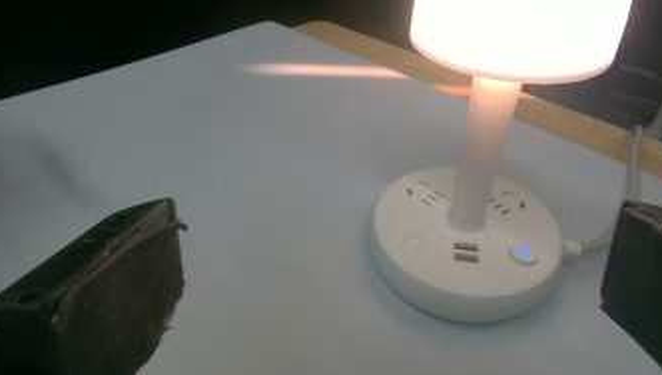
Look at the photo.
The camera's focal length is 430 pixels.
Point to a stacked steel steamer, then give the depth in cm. can't see any stacked steel steamer
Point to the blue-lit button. (523, 252)
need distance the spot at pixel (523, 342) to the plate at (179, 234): not in view
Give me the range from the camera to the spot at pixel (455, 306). ~23.1 cm
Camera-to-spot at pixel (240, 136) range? ~39.8 cm
